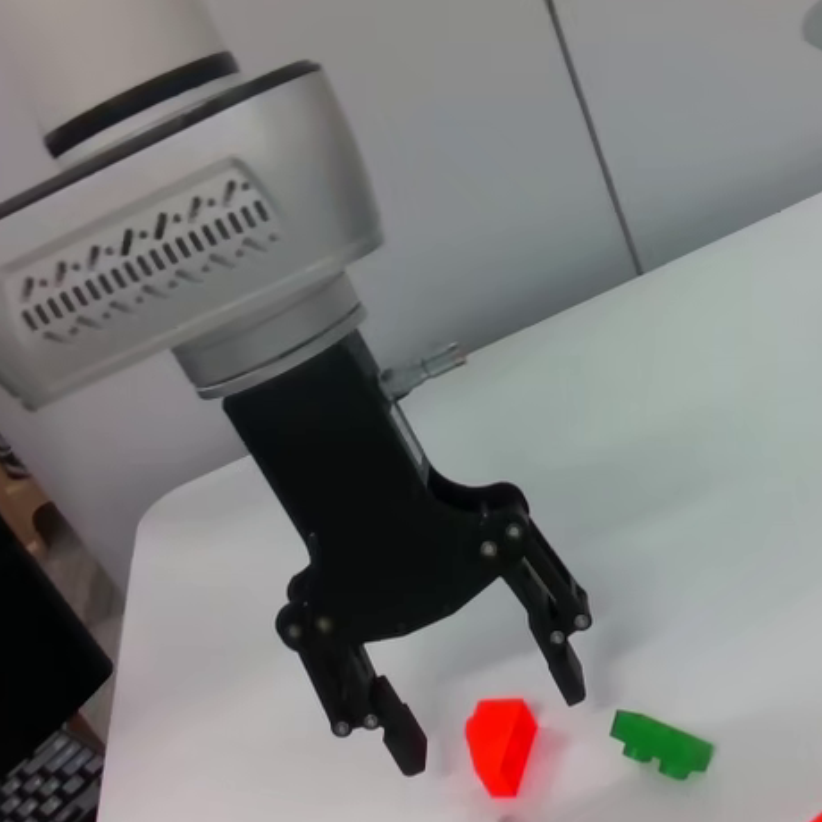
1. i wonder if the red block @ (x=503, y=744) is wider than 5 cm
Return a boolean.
False
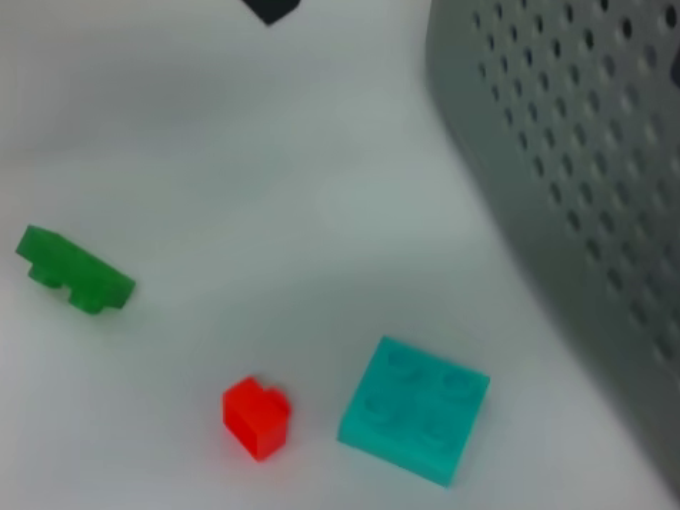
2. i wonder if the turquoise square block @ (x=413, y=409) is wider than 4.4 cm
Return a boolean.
False
